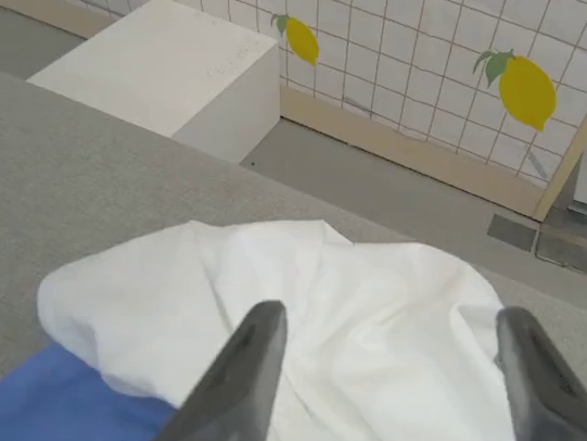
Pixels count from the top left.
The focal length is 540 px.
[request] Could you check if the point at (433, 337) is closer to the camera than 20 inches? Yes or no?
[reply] Yes
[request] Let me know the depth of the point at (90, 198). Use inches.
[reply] 12.2 inches
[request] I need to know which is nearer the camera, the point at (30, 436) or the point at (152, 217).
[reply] The point at (30, 436)
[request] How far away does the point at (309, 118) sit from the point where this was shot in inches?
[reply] 36.0 inches
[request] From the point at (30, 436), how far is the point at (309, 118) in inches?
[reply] 30.1 inches
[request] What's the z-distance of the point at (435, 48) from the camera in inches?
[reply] 28.1 inches
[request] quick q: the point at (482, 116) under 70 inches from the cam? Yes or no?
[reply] Yes
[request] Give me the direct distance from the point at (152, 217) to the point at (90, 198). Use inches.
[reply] 1.4 inches
